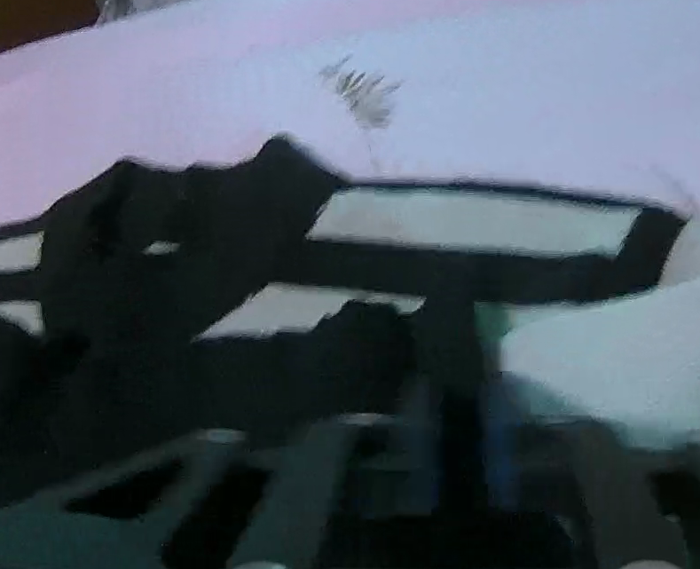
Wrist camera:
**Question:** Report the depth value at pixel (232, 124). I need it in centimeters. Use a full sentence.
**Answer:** The z-distance from the camera to pixel (232, 124) is 30.4 centimeters.

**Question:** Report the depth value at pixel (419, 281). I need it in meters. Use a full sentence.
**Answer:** In this image, the depth of pixel (419, 281) is roughly 0.203 meters.

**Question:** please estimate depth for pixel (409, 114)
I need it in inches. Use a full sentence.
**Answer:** The camera is separated from pixel (409, 114) by 10.3 inches.

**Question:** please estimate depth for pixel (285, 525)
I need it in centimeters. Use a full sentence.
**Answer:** The camera is separated from pixel (285, 525) by 6.8 centimeters.

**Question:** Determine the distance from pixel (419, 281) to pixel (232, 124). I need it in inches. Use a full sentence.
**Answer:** The 3D distance between pixel (419, 281) and pixel (232, 124) comes to 5.8 inches.

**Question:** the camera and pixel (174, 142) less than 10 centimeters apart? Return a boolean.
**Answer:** false

